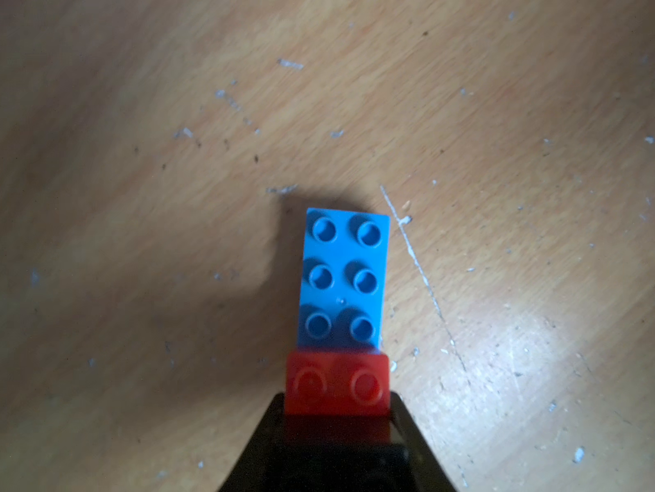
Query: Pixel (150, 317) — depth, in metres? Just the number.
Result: 0.120
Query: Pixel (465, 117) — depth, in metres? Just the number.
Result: 0.122
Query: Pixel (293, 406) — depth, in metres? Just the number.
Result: 0.084
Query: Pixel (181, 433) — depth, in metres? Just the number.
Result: 0.122
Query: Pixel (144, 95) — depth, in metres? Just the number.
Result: 0.118
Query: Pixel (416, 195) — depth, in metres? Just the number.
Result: 0.122
